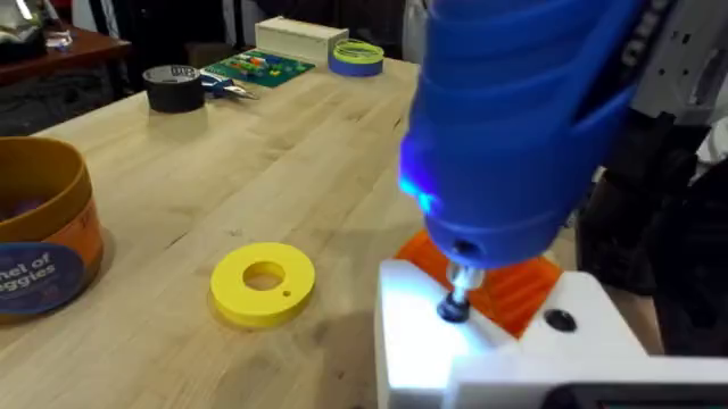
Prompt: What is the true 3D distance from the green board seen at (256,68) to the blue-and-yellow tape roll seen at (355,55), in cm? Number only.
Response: 21.1

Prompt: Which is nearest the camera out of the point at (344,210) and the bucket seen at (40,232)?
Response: bucket seen at (40,232)

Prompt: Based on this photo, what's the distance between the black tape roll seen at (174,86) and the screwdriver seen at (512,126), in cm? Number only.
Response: 64.8

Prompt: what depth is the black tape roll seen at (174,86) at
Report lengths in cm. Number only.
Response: 63.8

